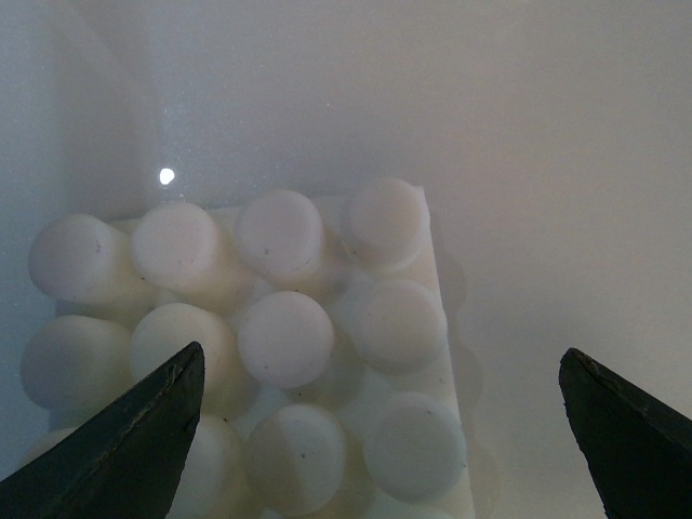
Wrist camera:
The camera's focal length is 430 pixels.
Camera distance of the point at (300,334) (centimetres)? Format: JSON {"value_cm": 11.6}
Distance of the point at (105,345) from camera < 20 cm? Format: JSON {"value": true}
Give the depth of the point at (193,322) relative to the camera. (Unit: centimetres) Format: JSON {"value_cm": 12.3}
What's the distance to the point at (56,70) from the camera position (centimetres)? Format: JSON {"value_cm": 18.6}
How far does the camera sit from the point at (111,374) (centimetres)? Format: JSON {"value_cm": 12.3}
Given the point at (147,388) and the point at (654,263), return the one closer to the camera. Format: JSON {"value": "point at (147,388)"}
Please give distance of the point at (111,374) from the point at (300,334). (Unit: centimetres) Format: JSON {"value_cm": 5.7}
